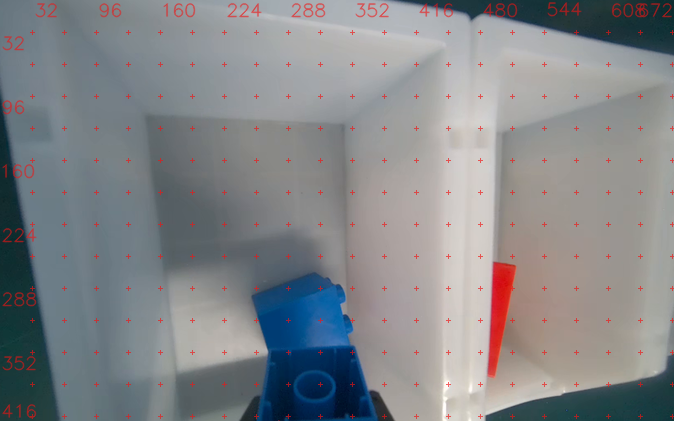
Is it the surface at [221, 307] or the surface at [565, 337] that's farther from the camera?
the surface at [565, 337]
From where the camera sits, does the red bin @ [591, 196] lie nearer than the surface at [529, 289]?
yes
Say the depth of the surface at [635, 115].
~14.8 centimetres
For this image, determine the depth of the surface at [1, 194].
~10.9 centimetres
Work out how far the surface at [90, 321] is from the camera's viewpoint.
~6.0 centimetres
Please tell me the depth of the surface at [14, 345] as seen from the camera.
~11.0 centimetres
